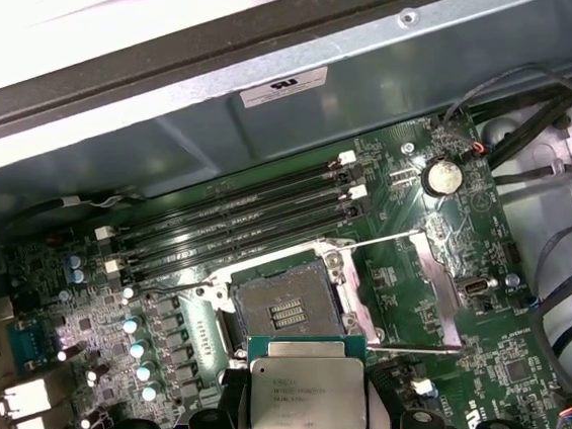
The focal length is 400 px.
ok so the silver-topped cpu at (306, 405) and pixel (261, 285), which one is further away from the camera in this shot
Pixel (261, 285)
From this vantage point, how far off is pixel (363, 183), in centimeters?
24.3 centimeters
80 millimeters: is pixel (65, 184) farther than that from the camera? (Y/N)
Y
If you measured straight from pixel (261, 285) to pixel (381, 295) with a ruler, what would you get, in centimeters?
7.2 centimeters
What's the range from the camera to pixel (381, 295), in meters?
0.241 meters
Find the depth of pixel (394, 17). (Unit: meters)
0.097 meters
